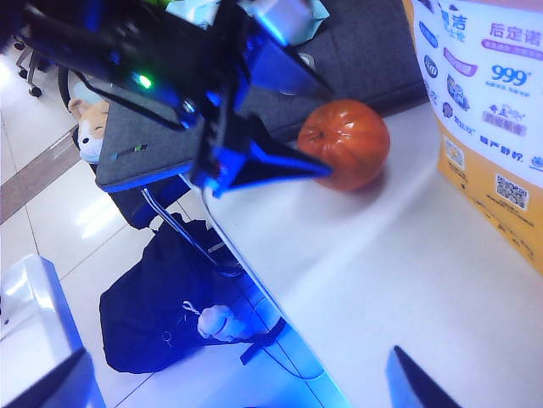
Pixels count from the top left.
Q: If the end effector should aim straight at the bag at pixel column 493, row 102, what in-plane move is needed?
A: Adjust 10.4 centimetres right and 2.9 centimetres up.
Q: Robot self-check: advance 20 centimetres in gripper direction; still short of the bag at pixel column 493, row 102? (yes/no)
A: No
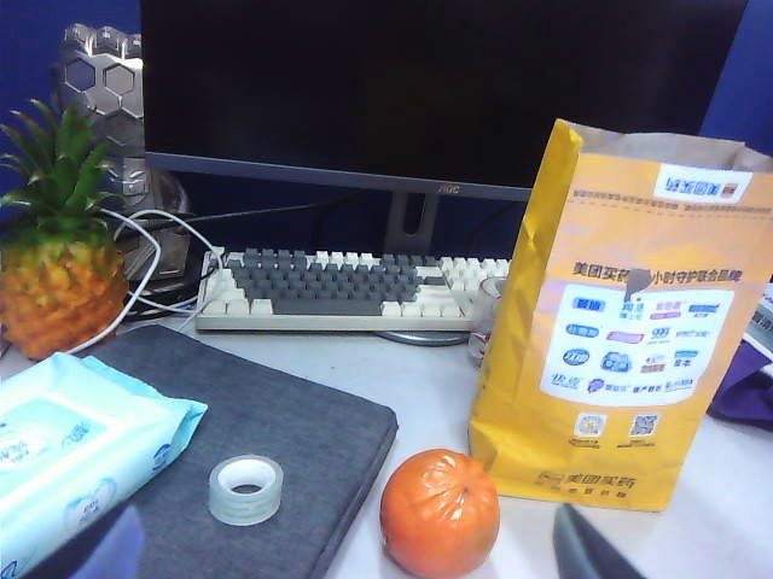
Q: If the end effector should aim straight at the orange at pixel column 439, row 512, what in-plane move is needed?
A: Adjust 3.3 centimetres right and 19.5 centimetres down.
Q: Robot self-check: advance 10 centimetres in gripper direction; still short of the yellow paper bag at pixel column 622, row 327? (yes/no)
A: Yes
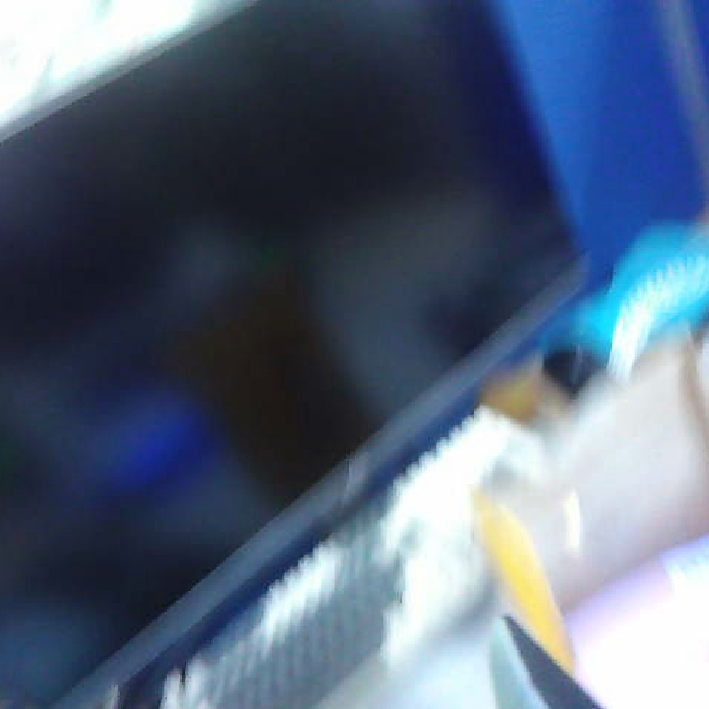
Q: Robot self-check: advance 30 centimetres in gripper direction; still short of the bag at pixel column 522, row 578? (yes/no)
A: No
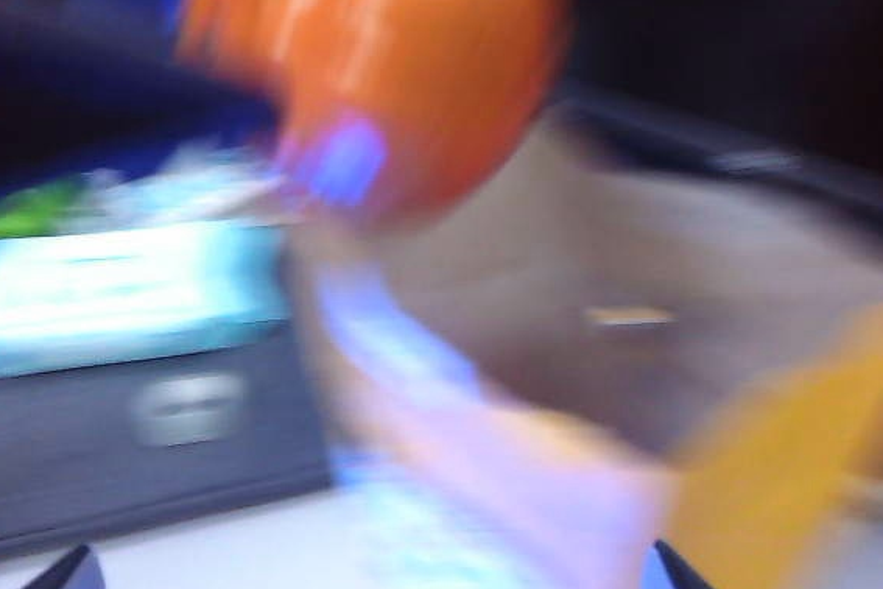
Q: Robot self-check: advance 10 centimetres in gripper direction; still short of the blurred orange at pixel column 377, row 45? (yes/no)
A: No
